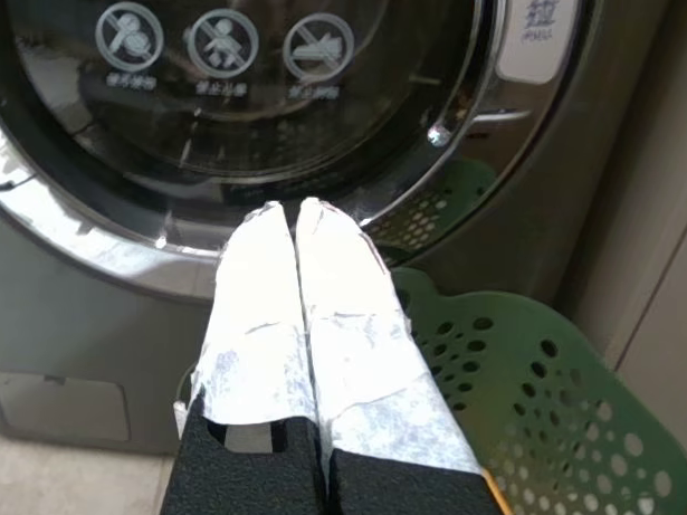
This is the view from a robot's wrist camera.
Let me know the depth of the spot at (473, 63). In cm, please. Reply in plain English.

The distance from the camera to the spot at (473, 63) is 59.3 centimeters.

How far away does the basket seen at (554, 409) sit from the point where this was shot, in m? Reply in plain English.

The basket seen at (554, 409) has a depth from the camera of 0.761 meters.

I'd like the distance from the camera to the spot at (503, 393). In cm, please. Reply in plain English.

The distance between the lens and the spot at (503, 393) is 80.5 centimeters.

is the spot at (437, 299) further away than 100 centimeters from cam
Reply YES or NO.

NO

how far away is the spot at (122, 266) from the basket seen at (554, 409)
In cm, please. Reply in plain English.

A string stretched from the basket seen at (554, 409) to the spot at (122, 266) would measure 44.5 centimeters.

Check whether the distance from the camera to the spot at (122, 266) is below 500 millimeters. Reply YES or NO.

NO

